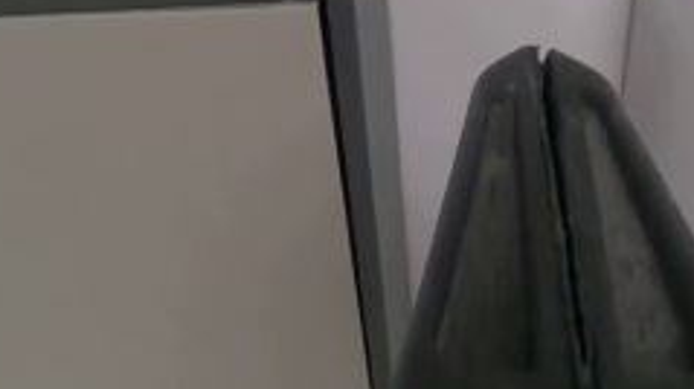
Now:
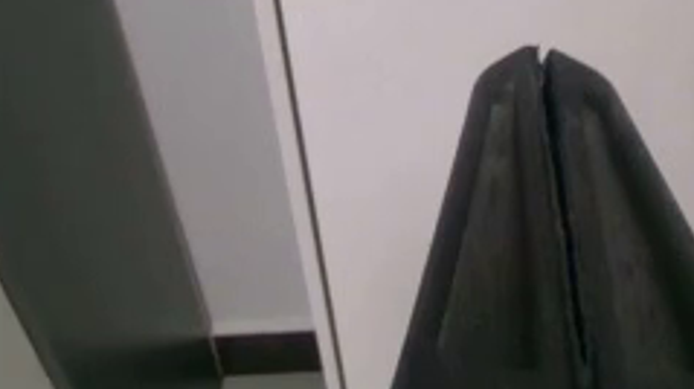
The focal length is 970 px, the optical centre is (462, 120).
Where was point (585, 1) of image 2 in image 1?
out of view
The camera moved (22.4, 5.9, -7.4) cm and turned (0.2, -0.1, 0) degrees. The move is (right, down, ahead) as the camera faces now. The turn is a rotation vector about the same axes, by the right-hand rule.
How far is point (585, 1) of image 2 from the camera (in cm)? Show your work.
Same point in image 1: out of view, so can't triangulate
Estimated depth ≈ 45.4 cm
